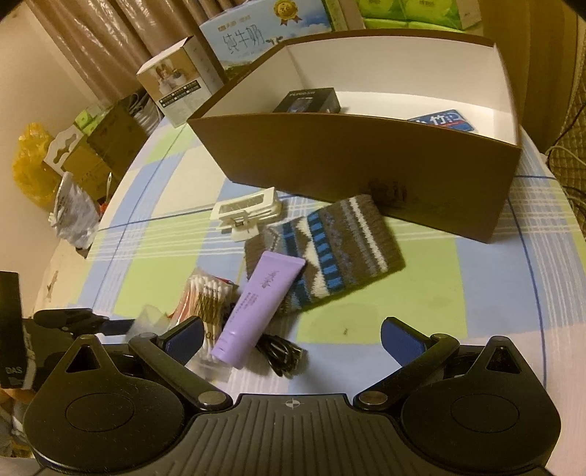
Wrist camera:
Out of the black box at [322, 100] and the purple tube, which is closer in?
(A) the black box
(B) the purple tube

B

gripper aperture needed for the purple tube?
(A) 64 millimeters
(B) 8 millimeters
(C) 32 millimeters
(D) 16 millimeters

C

Kindly provide the distance between the black box at [322, 100] and the big brown box at [430, 175].
(A) 154 millimeters
(B) 226 millimeters

B

